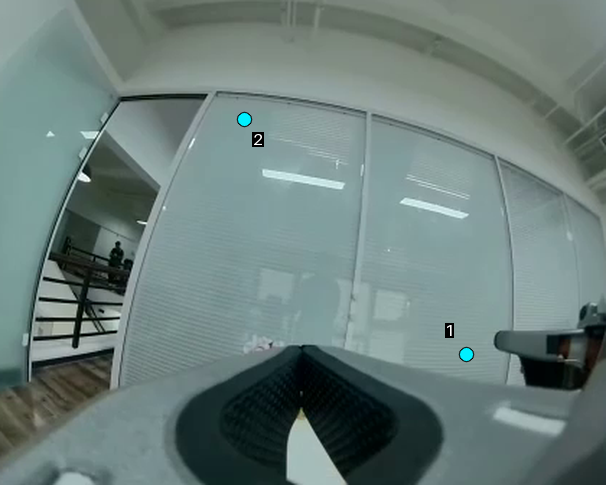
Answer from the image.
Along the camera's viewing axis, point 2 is 123cm out.
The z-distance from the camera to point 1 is 93cm.
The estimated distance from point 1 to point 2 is 187cm.
